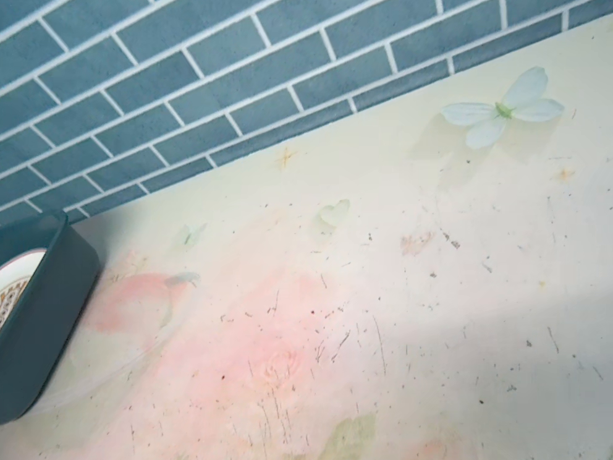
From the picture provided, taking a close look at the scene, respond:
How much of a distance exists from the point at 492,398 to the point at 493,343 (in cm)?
3.8

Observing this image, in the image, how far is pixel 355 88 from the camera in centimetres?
54.6

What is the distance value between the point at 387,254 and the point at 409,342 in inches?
3.43

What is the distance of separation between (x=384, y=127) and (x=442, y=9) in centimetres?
13.0

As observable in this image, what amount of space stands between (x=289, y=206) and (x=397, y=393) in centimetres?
24.8

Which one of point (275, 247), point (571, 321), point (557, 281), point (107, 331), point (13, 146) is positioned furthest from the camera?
point (13, 146)

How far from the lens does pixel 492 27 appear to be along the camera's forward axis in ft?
1.589

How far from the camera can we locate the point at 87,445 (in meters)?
0.389

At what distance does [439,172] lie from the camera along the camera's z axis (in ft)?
1.320

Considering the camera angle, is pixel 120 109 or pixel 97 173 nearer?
pixel 120 109

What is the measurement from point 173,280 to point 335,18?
1.072 feet

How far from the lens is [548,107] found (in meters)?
0.392

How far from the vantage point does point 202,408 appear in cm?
35.4

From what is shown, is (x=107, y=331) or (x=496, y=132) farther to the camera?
(x=107, y=331)

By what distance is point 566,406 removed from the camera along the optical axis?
226 mm

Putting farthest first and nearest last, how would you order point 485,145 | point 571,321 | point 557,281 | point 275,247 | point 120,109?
1. point 120,109
2. point 275,247
3. point 485,145
4. point 557,281
5. point 571,321

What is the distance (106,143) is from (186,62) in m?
0.178

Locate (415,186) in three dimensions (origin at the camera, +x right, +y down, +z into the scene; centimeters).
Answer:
(10.8, -3.7, 40.6)

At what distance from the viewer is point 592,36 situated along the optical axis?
0.425 metres

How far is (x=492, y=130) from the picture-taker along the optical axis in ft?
1.330

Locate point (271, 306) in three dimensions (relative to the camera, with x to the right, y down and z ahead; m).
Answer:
(-0.031, 0.070, 0.391)

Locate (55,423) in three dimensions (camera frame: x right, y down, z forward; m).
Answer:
(-0.253, 0.186, 0.429)

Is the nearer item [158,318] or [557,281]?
[557,281]
